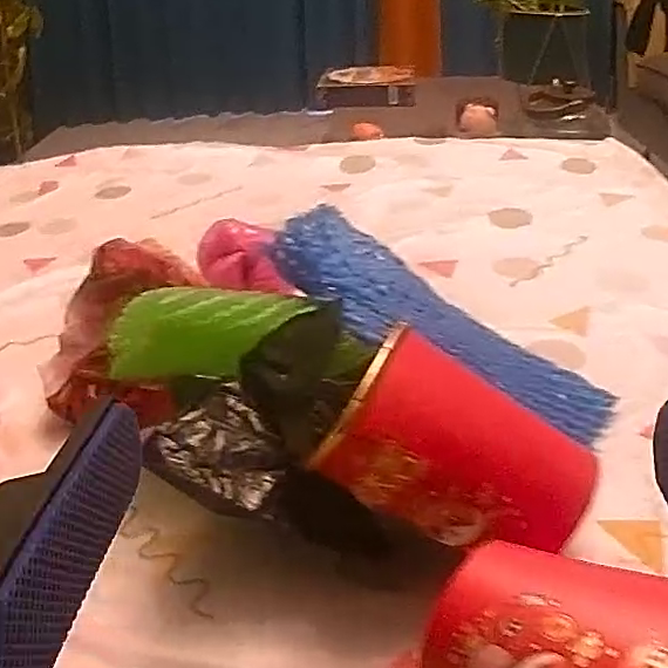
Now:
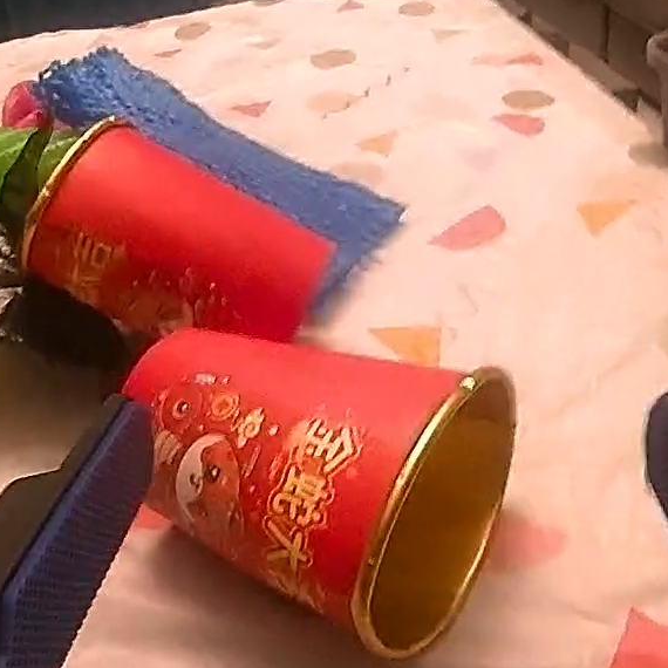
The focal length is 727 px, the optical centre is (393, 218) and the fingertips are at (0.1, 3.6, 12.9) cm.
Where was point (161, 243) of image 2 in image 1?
[461, 458]
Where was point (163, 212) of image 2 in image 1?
[463, 428]
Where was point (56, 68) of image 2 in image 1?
[292, 231]
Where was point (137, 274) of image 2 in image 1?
[436, 486]
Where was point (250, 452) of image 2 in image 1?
out of view
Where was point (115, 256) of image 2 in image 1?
[419, 469]
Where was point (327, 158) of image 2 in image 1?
[529, 335]
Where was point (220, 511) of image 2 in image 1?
out of view
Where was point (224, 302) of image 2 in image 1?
[516, 515]
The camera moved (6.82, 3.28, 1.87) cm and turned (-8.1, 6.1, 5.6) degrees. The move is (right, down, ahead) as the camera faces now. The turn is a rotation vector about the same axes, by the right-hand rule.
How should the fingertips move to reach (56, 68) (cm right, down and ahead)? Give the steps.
Same point in image 1: (292, 231)
Lens distortion: too large to triangulate
Depth ≈ 30.5 cm
Right of the camera ≈ -15.6 cm
Down from the camera ≈ -6.9 cm
Offset = (right, down, depth) - fingertips = (-15.6, -6.9, 30.5) - (0.1, 3.6, 12.9) = (-15.7, -10.5, 17.6) cm
Would closing now pinch that exact spot? no
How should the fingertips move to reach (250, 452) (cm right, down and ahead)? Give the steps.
Same point in image 1: out of view, so can't triangulate
Depth ≈ 14.0 cm
Right of the camera ≈ -2.9 cm
Down from the camera ≈ 4.8 cm
Offset = (right, down, depth) - fingertips = (-2.9, 4.8, 14.0) - (0.1, 3.6, 12.9) = (-3.0, 1.2, 1.1) cm
Would closing now pinch that exact spot? maybe
